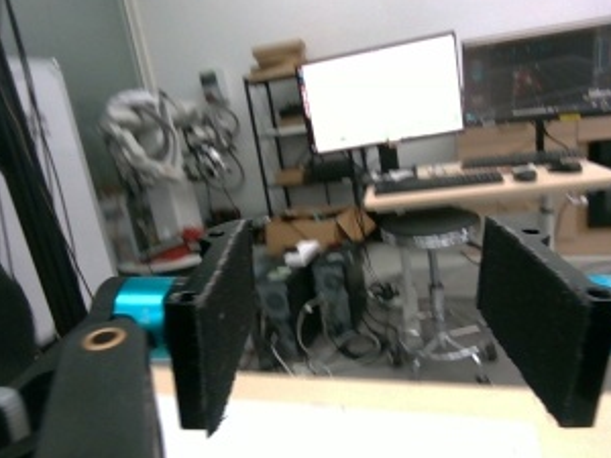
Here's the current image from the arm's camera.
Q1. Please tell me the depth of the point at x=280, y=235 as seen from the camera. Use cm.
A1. approx. 264.4 centimeters

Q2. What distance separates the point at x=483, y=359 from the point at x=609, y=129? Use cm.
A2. approx. 132.7 centimeters

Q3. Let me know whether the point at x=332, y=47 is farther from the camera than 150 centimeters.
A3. yes

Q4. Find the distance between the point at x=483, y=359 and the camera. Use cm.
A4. approx. 156.5 centimeters

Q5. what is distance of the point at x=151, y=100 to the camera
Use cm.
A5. approx. 279.3 centimeters

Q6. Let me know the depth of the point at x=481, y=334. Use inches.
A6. approx. 63.6 inches

